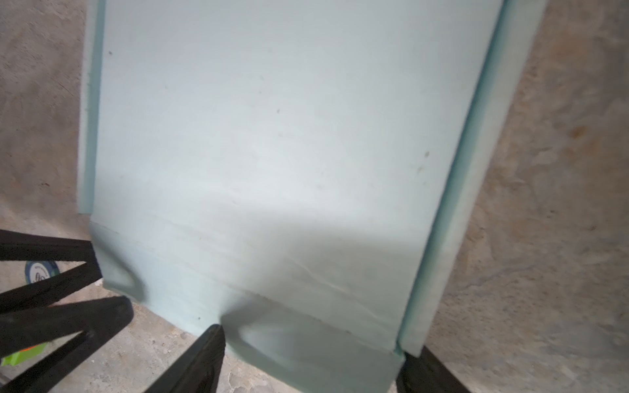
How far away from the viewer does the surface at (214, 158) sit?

approx. 3.1 inches

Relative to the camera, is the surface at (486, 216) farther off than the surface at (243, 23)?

yes

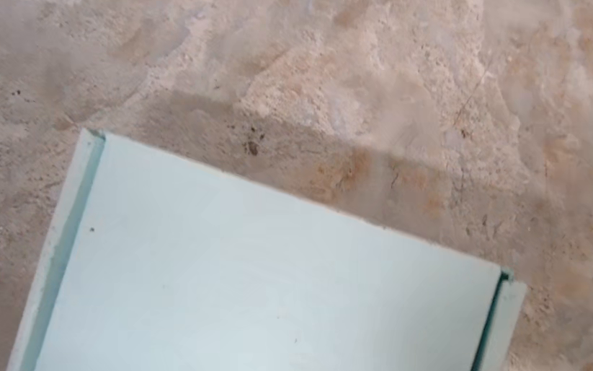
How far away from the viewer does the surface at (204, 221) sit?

approx. 6.8 inches

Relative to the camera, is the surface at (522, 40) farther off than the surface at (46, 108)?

no

